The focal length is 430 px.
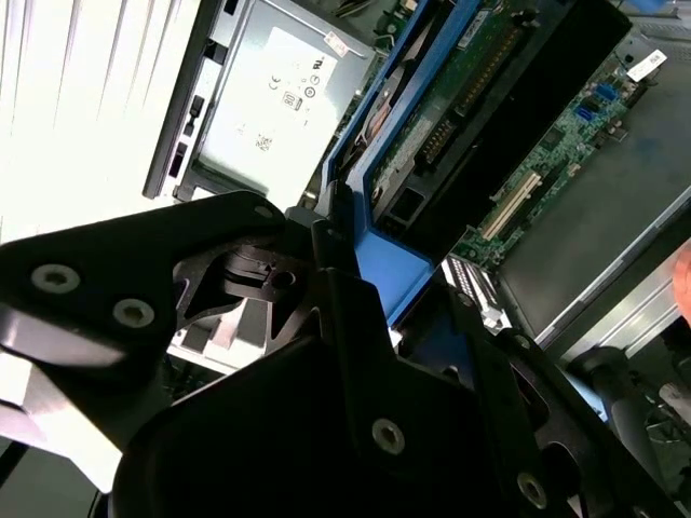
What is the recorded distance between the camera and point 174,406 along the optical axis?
6.4cm

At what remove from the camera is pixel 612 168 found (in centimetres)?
39.8

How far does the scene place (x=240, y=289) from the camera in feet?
0.352

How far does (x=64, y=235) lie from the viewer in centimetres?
7.4

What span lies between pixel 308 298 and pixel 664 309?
63.0cm

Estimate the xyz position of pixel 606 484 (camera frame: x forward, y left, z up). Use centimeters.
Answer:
(8.7, -5.4, -4.7)

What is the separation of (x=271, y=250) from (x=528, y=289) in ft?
1.251

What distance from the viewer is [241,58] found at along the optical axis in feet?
0.860

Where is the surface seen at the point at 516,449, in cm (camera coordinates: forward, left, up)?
(7.7, -3.1, -3.5)

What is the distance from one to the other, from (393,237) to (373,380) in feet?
0.205

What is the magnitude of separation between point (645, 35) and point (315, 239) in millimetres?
416

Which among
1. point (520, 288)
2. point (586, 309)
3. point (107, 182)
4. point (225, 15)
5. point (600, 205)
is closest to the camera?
point (225, 15)

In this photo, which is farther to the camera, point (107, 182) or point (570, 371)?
point (570, 371)

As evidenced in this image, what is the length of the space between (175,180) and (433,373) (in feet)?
0.850

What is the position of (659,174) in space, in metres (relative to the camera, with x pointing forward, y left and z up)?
(0.344, -0.257, 0.067)

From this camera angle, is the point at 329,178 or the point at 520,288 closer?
the point at 329,178

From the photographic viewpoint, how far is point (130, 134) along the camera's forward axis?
0.911 feet

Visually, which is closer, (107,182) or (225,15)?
(225,15)

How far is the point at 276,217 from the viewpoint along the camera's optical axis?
0.110 m

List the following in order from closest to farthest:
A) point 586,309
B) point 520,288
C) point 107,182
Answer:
point 107,182
point 586,309
point 520,288

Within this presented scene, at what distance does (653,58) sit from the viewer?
1.088 feet

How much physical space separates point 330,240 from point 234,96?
0.200 m

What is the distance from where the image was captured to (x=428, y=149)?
0.126m
